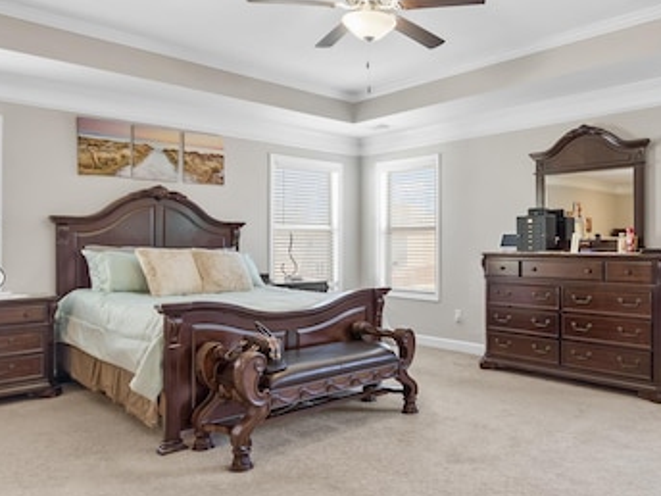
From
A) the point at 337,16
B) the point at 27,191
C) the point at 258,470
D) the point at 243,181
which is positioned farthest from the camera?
the point at 243,181

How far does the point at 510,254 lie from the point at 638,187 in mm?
1223

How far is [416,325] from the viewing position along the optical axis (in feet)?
21.4

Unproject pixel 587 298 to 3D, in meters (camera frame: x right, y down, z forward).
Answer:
(2.08, 0.41, 4.40)

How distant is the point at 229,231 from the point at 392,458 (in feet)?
11.3

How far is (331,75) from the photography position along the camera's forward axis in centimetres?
554

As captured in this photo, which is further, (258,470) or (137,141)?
(137,141)

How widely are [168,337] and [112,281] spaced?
166 cm

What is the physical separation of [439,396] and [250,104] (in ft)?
10.5

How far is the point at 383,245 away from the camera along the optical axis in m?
6.97

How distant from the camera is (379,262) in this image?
6979mm

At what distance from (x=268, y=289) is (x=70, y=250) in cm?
166

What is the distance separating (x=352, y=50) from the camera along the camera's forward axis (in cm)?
481

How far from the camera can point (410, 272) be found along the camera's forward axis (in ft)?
21.8

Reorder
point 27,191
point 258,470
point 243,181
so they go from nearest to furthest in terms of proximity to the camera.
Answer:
point 258,470 → point 27,191 → point 243,181

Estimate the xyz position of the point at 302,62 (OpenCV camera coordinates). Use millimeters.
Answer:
(-223, -1653, 5174)

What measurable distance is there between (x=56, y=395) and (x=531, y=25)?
14.8 feet

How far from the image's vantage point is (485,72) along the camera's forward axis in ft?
16.0

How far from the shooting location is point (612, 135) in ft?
15.3

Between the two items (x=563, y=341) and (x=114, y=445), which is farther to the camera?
(x=563, y=341)

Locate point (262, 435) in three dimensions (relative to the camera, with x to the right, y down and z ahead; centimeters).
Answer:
(-39, 113, 358)

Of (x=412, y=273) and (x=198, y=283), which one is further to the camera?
(x=412, y=273)

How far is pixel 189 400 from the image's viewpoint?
3418mm
